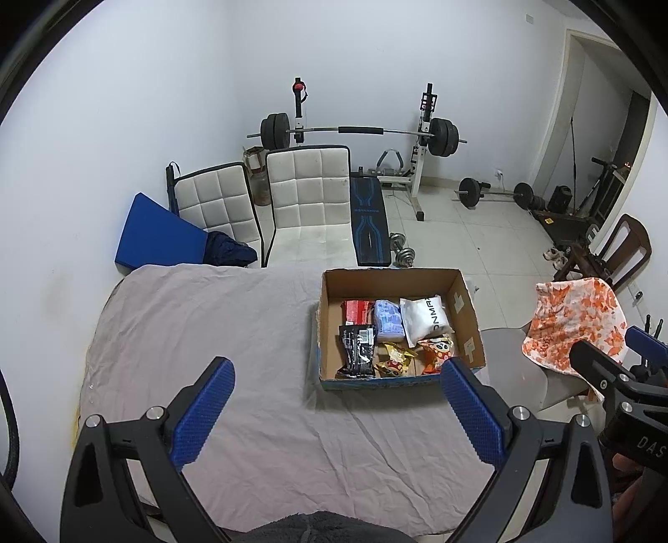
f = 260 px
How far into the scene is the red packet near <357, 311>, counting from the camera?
23.5 in.
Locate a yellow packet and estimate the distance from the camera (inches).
<395, 359>, 20.1 in
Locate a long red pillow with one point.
I can't answer that: there isn't a long red pillow in the photo.
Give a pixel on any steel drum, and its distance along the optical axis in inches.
I can't find the steel drum in this picture.
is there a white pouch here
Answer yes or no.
Yes.
